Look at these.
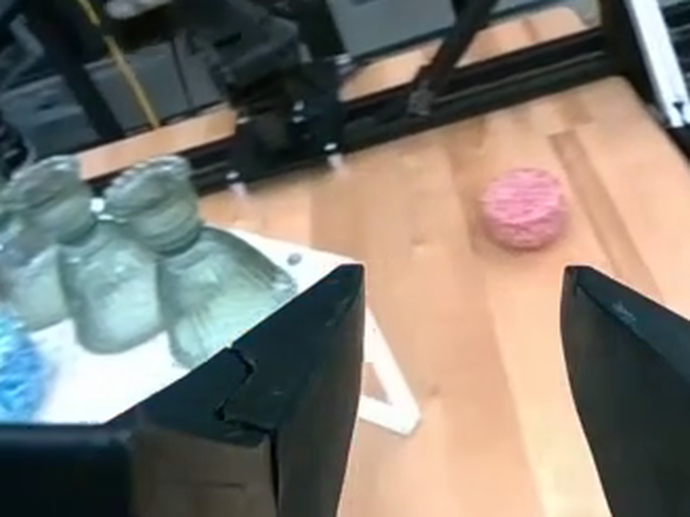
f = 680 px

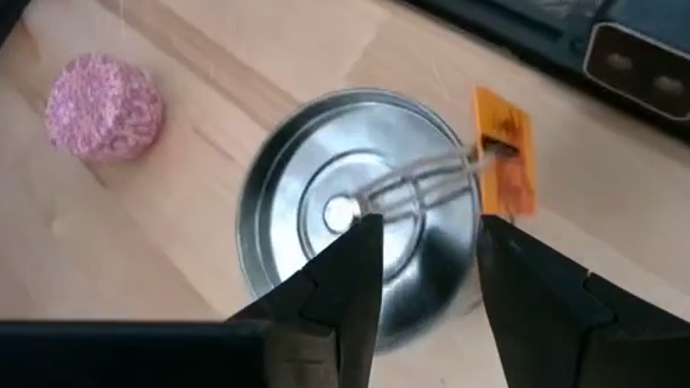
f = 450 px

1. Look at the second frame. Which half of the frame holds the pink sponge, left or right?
Left.
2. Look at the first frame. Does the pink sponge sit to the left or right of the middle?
Right.
